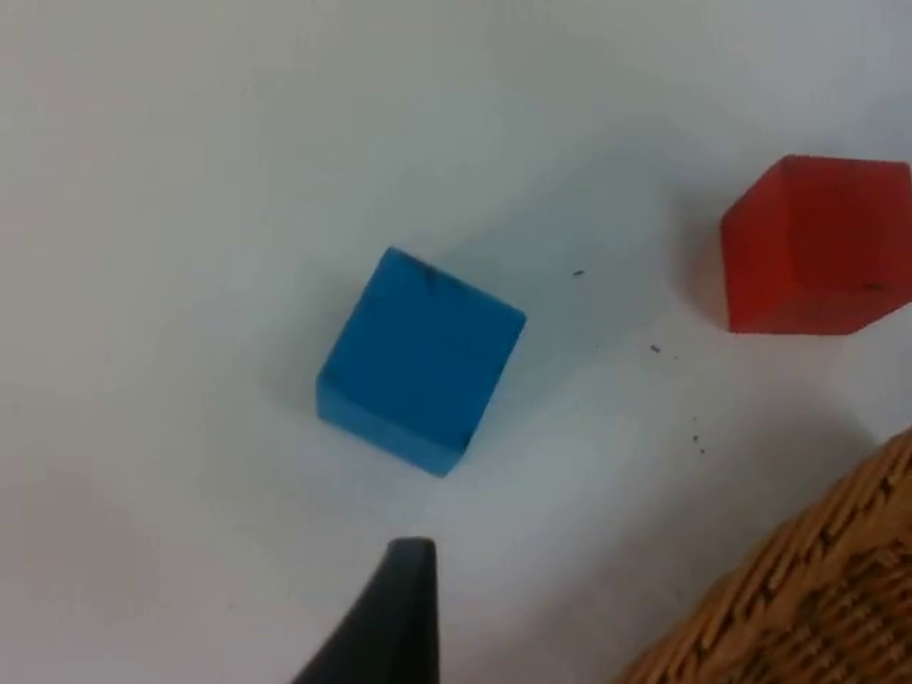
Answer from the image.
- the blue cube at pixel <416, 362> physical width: 4.9 cm
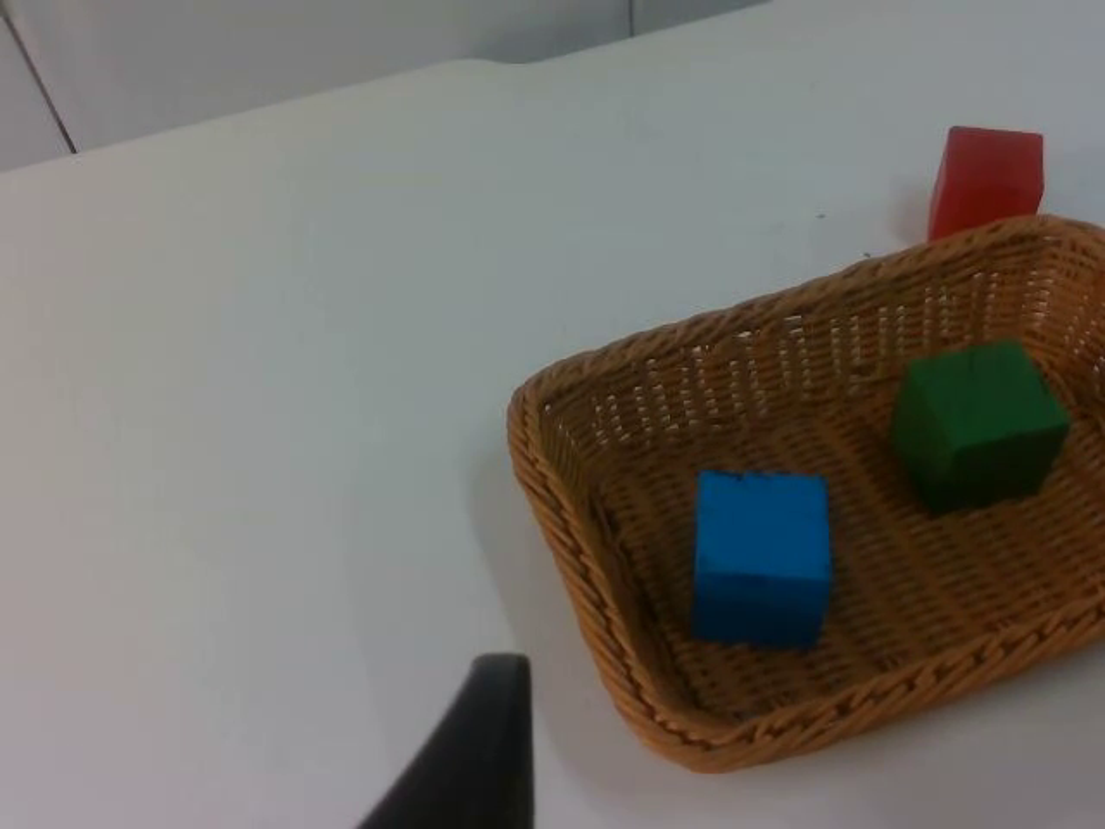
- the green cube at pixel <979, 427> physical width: 7.2 cm
